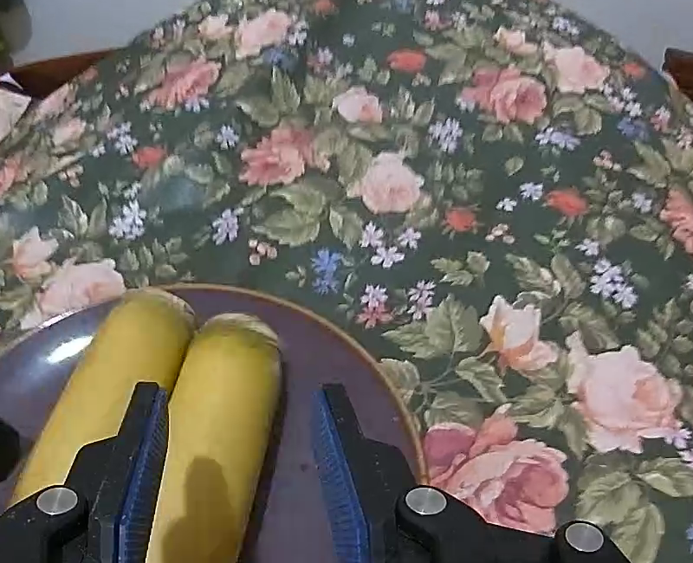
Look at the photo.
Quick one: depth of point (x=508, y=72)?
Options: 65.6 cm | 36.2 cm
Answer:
36.2 cm
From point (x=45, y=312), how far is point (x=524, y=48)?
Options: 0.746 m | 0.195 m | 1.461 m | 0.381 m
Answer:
0.381 m
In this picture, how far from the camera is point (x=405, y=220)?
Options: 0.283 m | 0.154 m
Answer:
0.283 m
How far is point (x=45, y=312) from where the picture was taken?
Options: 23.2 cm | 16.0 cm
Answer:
23.2 cm
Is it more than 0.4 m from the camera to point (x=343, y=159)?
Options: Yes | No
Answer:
No
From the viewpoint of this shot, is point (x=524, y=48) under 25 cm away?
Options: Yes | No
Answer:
No
